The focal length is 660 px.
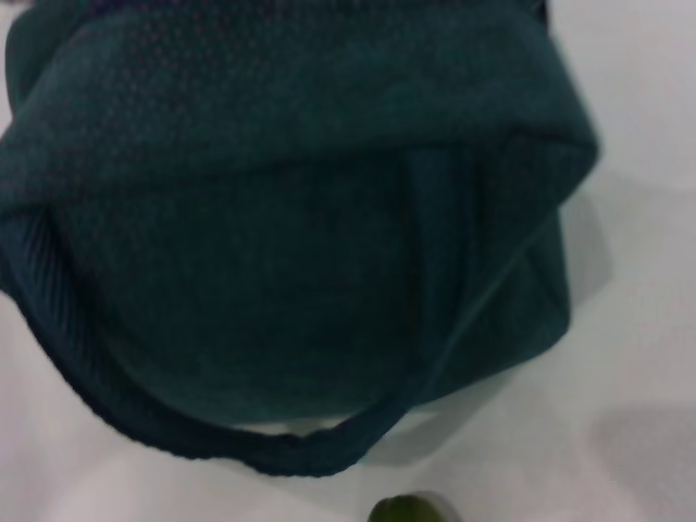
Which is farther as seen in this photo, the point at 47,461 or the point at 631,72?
the point at 631,72

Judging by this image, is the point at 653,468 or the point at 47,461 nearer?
the point at 653,468

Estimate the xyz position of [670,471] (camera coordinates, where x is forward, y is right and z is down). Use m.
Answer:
(0.276, 0.131, 0.086)

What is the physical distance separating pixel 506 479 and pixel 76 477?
0.20 metres

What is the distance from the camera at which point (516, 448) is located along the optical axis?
0.29 meters

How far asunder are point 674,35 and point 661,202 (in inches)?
5.08

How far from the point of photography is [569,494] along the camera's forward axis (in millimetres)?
276

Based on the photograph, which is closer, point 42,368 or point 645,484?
point 645,484

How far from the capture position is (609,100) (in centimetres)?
39.0

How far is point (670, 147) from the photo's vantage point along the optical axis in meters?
0.36

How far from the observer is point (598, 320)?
315 millimetres

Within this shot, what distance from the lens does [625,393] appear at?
11.62 inches

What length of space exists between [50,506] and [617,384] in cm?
26.7

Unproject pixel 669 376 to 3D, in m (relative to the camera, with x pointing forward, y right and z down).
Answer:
(0.297, 0.140, 0.051)

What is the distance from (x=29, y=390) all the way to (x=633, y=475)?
0.29 meters

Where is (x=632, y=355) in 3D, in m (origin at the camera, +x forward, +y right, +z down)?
(0.304, 0.127, 0.042)

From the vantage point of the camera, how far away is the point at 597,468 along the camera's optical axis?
28.0cm

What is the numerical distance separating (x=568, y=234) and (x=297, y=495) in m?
0.19

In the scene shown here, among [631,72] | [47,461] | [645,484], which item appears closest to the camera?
[645,484]

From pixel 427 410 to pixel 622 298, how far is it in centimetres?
10.9

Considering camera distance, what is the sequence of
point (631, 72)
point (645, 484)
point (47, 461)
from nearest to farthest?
point (645, 484) < point (47, 461) < point (631, 72)

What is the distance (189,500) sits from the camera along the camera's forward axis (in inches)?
11.85

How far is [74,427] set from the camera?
32.9cm
